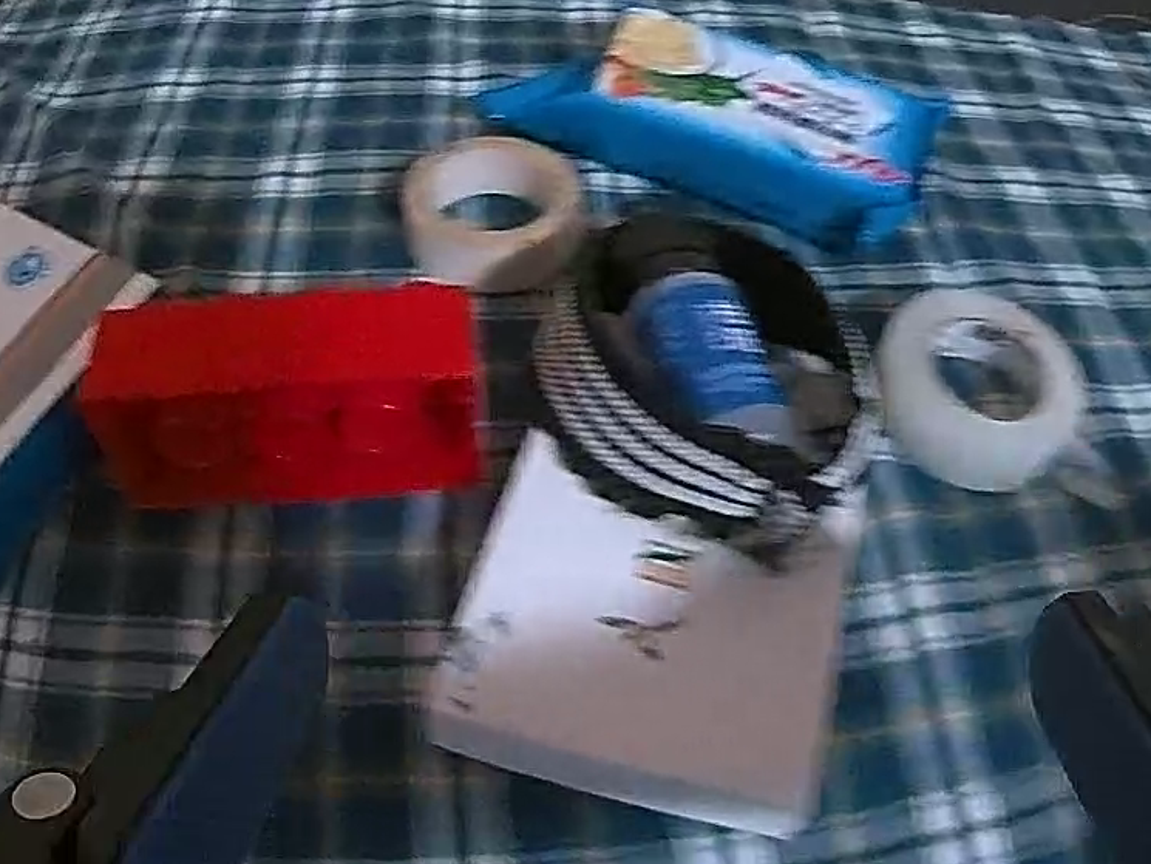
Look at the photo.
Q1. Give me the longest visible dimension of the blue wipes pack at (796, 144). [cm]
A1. 9.0

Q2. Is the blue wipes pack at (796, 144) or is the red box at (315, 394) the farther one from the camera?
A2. blue wipes pack

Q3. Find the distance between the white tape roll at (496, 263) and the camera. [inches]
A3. 7.5

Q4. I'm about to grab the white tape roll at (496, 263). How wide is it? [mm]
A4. 38

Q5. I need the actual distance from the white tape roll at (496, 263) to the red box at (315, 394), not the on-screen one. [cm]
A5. 6.1

